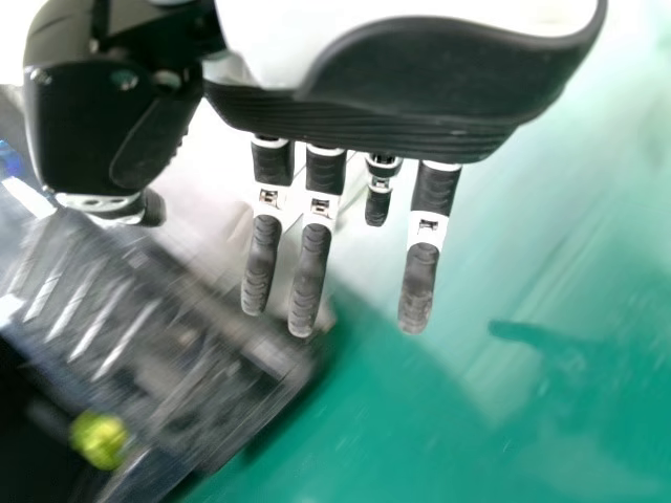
**Distance from camera to the surface at (130, 367): does it exceed 5 in? (yes/no)**
yes

**Camera distance of the surface at (88, 462) in inches?**
16.4

**What distance is the surface at (180, 405) from the camera at in inches?**
7.9

**If I'm looking through this camera, how far away is the surface at (116, 240) in inches?**
7.1

